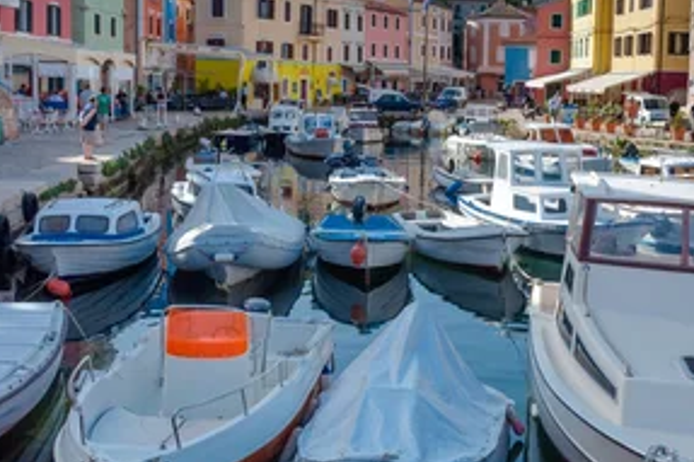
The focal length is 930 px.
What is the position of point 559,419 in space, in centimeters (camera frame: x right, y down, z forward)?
(196, 173, 850)

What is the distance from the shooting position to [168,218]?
25805mm

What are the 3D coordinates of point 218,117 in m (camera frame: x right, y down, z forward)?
(-6.86, -6.21, 51.52)

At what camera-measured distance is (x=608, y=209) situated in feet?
30.4

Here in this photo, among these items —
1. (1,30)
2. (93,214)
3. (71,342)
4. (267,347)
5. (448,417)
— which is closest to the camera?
(448,417)

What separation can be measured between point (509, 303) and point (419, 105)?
50.0 m

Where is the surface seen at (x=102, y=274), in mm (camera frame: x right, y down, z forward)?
(-4401, 772, 17723)

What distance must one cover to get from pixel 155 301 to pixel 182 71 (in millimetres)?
50725

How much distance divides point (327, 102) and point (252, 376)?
63549 millimetres

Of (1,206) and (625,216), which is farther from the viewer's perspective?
(1,206)

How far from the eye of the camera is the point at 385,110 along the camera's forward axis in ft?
205

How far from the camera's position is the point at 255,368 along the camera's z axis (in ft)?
32.5

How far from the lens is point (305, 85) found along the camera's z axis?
2883 inches

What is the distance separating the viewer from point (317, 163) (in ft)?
136

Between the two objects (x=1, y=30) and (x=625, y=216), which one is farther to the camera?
(x=1, y=30)

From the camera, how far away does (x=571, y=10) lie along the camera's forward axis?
237 feet

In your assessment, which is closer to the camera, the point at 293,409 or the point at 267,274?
the point at 293,409

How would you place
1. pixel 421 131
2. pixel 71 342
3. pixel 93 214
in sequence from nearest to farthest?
pixel 71 342 → pixel 93 214 → pixel 421 131

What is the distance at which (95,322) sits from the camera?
1617 centimetres

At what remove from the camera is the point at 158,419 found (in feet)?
30.5

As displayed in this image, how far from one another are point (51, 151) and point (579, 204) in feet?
77.9

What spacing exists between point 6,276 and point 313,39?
192 feet

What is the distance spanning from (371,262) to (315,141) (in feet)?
80.6
